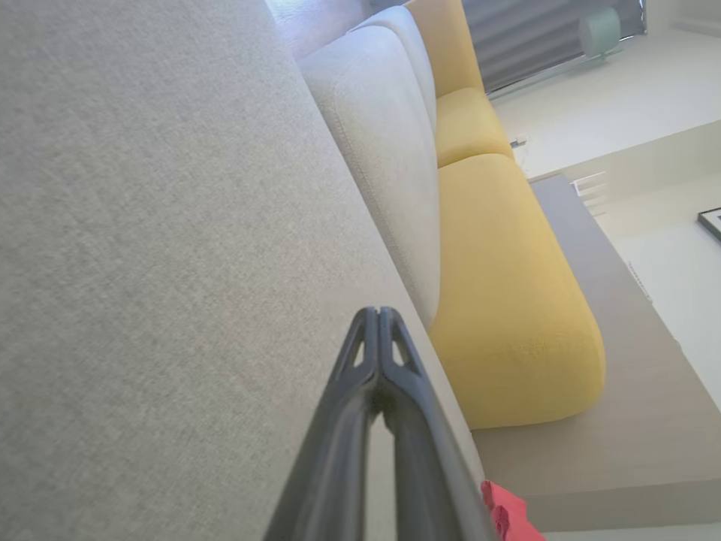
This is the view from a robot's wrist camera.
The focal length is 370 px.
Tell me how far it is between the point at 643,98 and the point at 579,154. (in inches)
Roughly 27.6in.
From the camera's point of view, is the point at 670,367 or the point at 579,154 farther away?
The point at 579,154.
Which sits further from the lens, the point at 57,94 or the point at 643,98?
The point at 643,98.
